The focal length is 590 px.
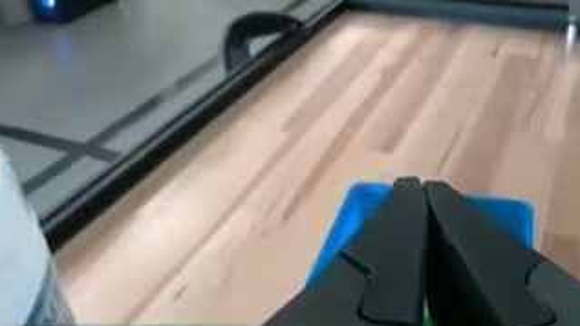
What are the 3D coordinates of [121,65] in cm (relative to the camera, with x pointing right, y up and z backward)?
(-84.2, 50.1, -311.1)

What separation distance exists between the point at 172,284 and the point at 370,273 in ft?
1.174

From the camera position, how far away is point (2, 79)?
10.074 ft

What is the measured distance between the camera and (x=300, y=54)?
2.363ft

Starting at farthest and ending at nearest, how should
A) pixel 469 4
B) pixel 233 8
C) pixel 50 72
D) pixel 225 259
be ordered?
pixel 233 8, pixel 50 72, pixel 469 4, pixel 225 259

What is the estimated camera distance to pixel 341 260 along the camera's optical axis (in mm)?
73

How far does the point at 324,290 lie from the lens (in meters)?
0.066

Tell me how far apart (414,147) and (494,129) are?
0.081m

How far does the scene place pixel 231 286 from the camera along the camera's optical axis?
1.319 ft

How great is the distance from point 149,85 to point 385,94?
7.939 feet

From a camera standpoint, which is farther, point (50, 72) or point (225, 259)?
point (50, 72)

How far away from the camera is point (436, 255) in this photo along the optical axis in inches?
3.35

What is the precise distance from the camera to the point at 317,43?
75.1 centimetres

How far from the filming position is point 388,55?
0.698 meters

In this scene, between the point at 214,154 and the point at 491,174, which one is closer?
the point at 491,174

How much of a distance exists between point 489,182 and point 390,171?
3.21 inches

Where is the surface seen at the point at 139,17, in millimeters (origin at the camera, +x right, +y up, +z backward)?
(-914, 903, -3748)

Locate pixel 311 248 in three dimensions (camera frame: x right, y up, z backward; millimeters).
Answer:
(17, -59, -424)

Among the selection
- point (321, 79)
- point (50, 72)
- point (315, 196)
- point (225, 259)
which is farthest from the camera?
point (50, 72)

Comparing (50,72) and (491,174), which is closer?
(491,174)

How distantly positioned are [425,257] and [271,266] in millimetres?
343

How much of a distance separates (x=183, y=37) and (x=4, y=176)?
335.9 centimetres

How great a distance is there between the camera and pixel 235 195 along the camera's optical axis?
488mm
